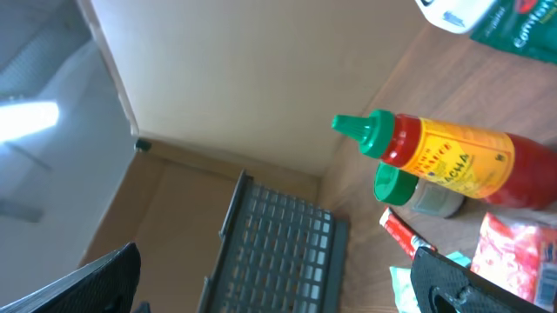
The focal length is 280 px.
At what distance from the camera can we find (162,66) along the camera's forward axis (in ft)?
2.695

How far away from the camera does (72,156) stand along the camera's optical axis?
6.565 ft

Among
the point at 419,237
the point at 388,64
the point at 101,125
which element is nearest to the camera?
the point at 419,237

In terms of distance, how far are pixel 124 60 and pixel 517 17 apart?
2.938 ft

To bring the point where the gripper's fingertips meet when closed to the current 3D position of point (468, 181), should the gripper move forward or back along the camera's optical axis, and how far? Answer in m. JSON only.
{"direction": "forward", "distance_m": 0.125}

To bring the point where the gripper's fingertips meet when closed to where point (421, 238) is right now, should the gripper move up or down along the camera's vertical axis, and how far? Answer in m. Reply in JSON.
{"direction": "down", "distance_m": 0.075}

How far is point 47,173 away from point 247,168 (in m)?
1.673

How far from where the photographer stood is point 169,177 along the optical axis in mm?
1112

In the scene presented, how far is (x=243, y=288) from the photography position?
567 mm

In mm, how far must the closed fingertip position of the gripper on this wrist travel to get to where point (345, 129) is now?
158

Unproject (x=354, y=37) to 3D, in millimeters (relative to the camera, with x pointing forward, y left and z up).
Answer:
(613, -172, 257)

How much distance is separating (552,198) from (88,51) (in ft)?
9.407

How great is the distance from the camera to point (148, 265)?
0.965m

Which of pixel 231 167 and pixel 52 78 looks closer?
pixel 231 167

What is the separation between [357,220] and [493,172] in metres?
0.433

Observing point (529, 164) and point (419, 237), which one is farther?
point (419, 237)

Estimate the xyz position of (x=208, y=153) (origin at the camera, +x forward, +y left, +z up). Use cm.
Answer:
(118.6, 28.2, 1.0)

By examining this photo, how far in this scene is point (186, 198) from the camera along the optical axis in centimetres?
108.5

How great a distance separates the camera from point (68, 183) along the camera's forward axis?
1.932 meters

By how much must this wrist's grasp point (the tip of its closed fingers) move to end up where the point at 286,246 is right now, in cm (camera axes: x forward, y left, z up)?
(52.5, -2.4, -16.5)

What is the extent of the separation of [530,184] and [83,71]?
275.8 centimetres

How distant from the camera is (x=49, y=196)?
6.209 feet

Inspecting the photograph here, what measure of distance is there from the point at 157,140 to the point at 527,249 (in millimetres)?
1196

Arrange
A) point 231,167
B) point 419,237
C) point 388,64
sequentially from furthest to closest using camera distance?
point 231,167, point 388,64, point 419,237

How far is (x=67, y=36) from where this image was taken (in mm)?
2300

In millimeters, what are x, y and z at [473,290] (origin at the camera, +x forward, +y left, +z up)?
(66, -47, -32)

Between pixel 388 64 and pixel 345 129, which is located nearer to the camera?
pixel 345 129
